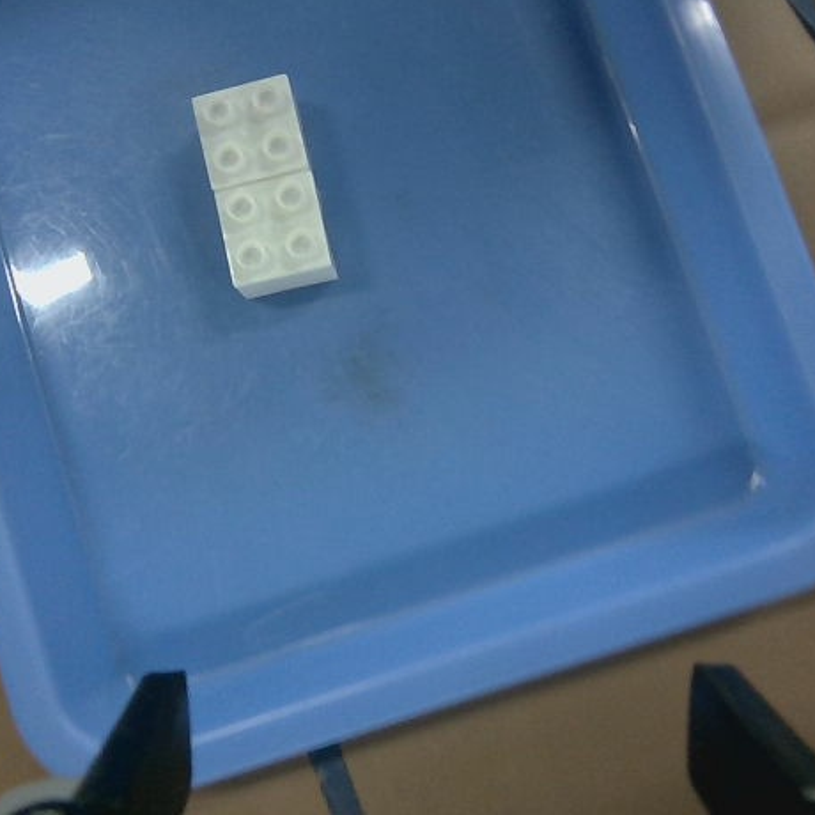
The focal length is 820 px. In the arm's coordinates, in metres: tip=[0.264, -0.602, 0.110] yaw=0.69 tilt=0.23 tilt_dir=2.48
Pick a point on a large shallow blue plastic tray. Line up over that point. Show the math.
Large shallow blue plastic tray: pixel (566, 433)
Spot straight below the gripper: (430, 618)
Offset right in the picture ≈ 0.046 m
Offset up in the picture ≈ 0.057 m
Picture right, in the arm's axes = (cos(yaw), sin(yaw)) = (cos(0.69), sin(0.69)) = (0.771, 0.637)
Picture up, in the arm's axes = (-sin(yaw), cos(yaw)) = (-0.637, 0.771)
Move = offset right × picture right + offset up × picture up = 0.046 × (0.771, 0.637) + 0.057 × (-0.637, 0.771) = (-0.001, 0.073) m
New position = tip + move = (0.264, -0.602) + (-0.001, 0.073) = (0.263, -0.529) m
Length of the move = √((-0.001)² + 0.073²) = 0.073 m
Lined up to begin with (within 0.02 m)? 0.073 ≥ 0.02, so no
